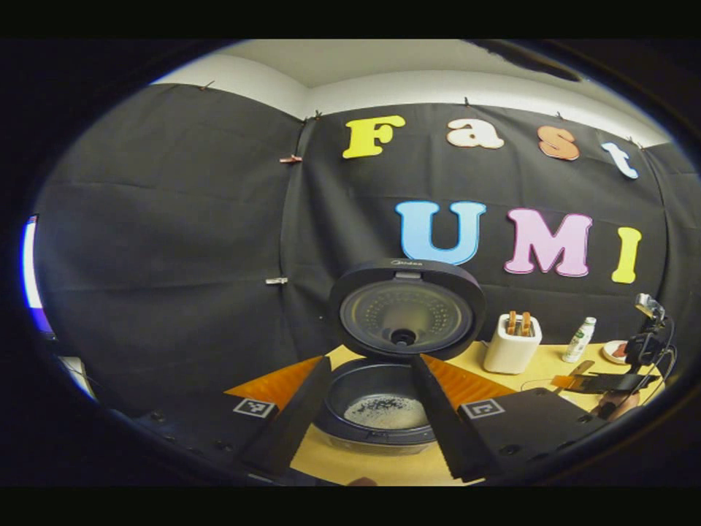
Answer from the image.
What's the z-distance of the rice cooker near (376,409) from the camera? The rice cooker near (376,409) sits about 37.7 cm away.
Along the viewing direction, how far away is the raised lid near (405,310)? That's 37.4 cm.
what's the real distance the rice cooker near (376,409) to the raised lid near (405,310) Best guess: 24.5 cm.
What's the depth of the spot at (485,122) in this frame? Roughly 67.8 cm from the viewpoint.
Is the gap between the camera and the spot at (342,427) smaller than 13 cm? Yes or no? No
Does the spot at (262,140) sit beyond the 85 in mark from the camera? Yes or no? No
